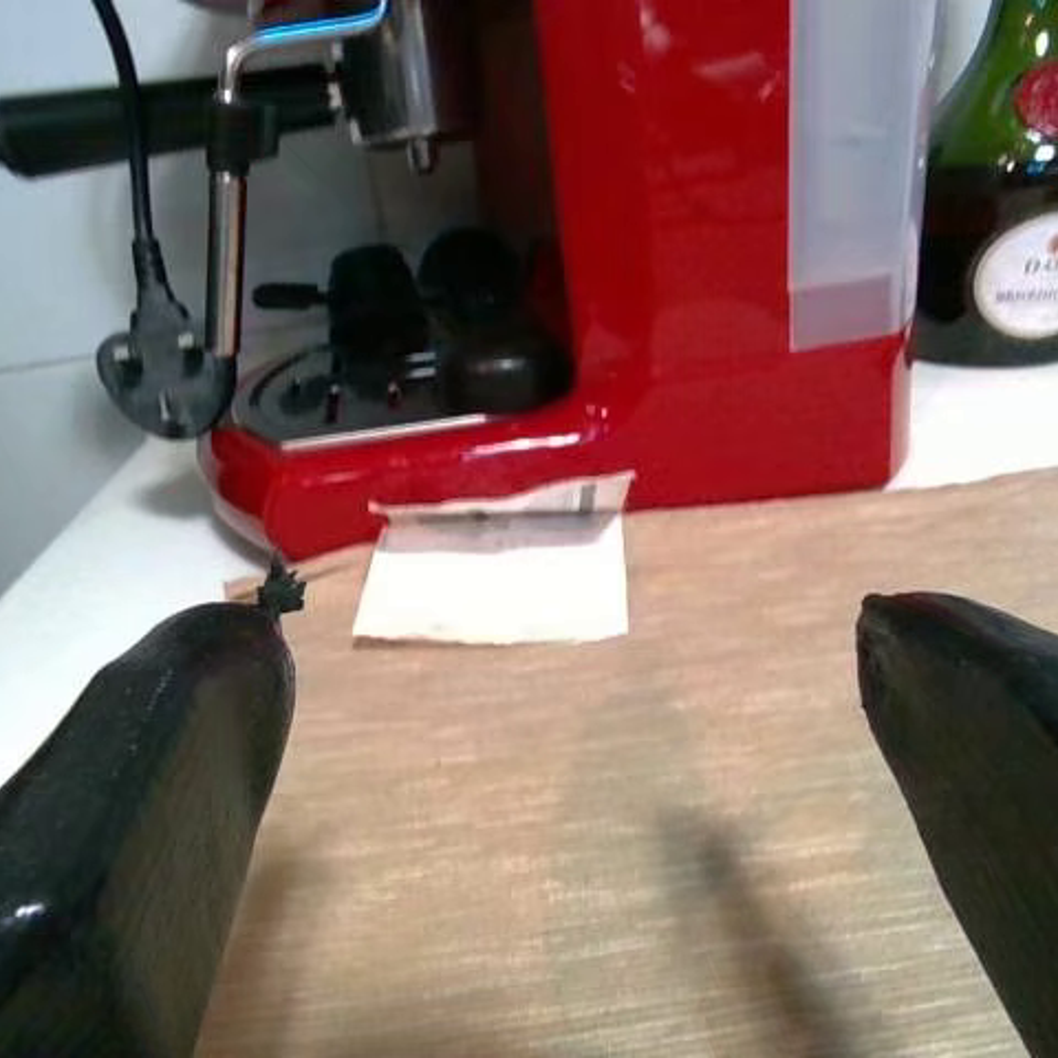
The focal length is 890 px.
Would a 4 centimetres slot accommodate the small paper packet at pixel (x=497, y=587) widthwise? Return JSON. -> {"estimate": false}
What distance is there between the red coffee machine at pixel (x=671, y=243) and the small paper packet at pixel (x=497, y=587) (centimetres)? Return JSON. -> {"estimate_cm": 12}
